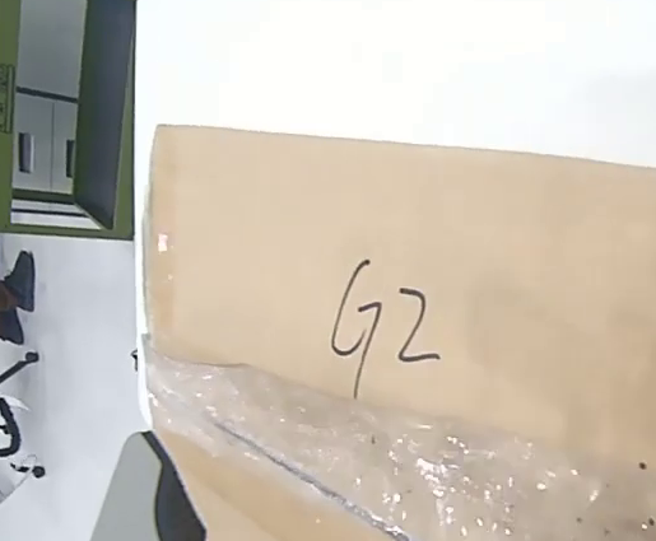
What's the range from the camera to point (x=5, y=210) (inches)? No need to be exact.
I'd say 68 inches.
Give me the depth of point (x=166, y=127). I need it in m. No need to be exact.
I'd estimate 0.29 metres.
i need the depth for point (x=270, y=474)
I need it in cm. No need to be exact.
Roughly 24 centimetres from the viewpoint.
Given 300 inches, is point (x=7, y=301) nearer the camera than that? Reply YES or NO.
YES
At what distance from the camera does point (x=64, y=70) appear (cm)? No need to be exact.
About 196 centimetres.
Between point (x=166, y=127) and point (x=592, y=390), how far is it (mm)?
They're about 219 millimetres apart.
